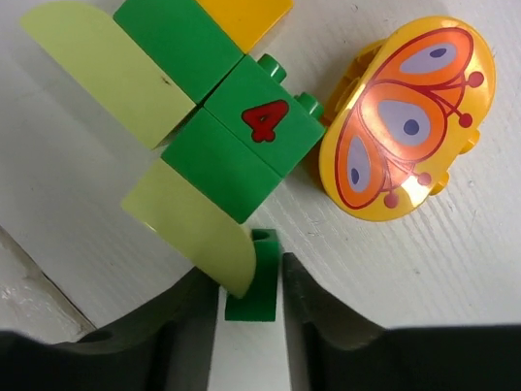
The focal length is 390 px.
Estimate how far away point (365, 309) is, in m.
0.162
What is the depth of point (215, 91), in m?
0.107
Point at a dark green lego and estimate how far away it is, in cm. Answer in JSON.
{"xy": [161, 16], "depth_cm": 10.2}
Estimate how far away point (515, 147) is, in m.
0.149
